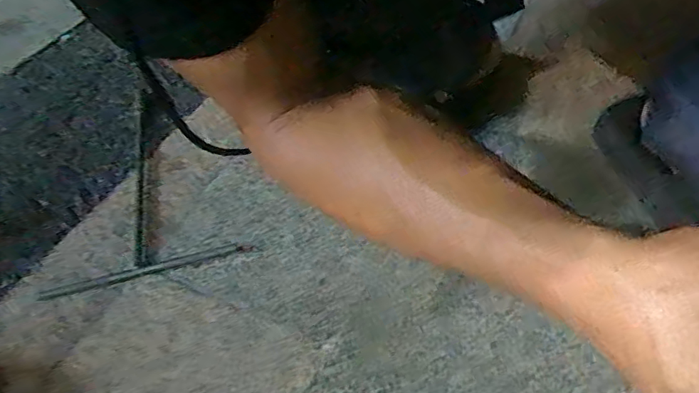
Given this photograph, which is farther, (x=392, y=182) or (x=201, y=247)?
(x=201, y=247)

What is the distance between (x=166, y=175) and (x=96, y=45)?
0.32m

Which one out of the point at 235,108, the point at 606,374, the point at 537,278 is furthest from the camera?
the point at 606,374

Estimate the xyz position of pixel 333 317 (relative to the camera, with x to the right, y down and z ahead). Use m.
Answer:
(-0.014, 0.102, 0.483)

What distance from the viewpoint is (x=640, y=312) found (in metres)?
0.20

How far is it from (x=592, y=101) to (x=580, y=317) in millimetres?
483

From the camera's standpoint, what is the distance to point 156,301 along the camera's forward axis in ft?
1.67

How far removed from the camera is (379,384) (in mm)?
438

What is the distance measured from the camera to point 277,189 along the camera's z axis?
0.58 metres

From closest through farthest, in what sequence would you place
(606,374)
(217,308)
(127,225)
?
(606,374) → (217,308) → (127,225)

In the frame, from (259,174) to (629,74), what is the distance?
16.56 inches

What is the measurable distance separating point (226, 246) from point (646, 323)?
16.02 inches

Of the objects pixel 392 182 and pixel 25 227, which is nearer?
pixel 392 182

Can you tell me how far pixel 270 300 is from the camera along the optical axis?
501 mm

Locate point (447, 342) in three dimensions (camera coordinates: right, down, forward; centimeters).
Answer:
(7.8, 11.7, 45.6)

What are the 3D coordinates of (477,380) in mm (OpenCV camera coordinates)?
(97, 139, 432)

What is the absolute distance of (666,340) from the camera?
0.20 meters

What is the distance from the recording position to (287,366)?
45.2 centimetres

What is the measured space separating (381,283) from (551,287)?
27.0 centimetres

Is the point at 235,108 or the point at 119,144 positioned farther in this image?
the point at 119,144

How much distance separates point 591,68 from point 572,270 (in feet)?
1.64

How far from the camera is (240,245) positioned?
54.3cm

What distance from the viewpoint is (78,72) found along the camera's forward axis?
762 mm
